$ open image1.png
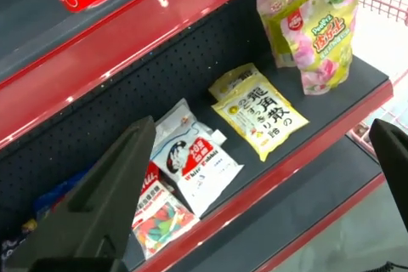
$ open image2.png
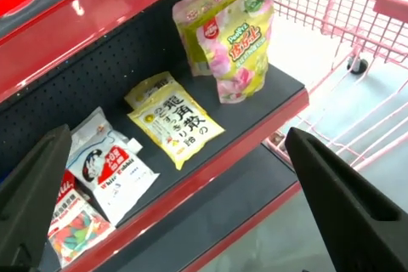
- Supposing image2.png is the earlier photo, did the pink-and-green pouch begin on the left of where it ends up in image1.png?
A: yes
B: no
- A: yes
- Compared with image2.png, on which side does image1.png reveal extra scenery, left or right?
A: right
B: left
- B: left
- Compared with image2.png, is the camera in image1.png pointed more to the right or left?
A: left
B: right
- A: left
